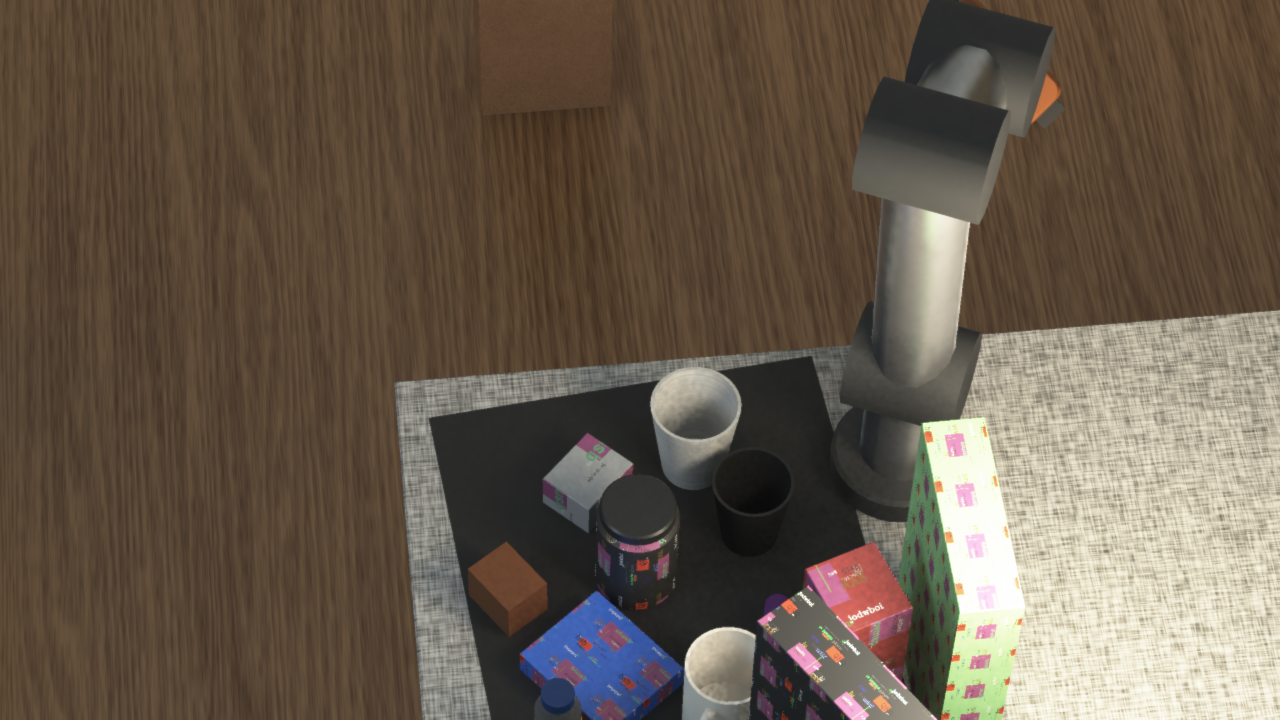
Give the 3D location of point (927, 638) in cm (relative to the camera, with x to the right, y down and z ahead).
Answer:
(25.4, 24.6, 312.0)

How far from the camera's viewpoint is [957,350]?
3.20 meters

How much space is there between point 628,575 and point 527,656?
0.387ft

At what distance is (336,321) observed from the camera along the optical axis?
449.5 centimetres

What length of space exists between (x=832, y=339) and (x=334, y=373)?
632 millimetres

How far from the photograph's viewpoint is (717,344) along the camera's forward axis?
4.48m

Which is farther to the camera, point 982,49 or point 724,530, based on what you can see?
point 724,530

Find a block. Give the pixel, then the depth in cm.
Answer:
[507,589], 324.6 cm

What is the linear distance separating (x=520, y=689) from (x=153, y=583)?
113.6 cm

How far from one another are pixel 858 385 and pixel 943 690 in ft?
1.02

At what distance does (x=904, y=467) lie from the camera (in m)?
3.32

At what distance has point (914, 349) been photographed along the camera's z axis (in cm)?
313.6

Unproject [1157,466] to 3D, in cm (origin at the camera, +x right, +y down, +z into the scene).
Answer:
(49.6, 10.2, 339.1)

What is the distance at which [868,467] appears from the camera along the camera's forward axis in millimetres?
3342

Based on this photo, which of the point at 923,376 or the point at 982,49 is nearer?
the point at 982,49

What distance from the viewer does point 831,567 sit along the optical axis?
3075 millimetres

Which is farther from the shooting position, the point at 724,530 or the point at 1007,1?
the point at 1007,1

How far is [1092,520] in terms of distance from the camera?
3355 millimetres
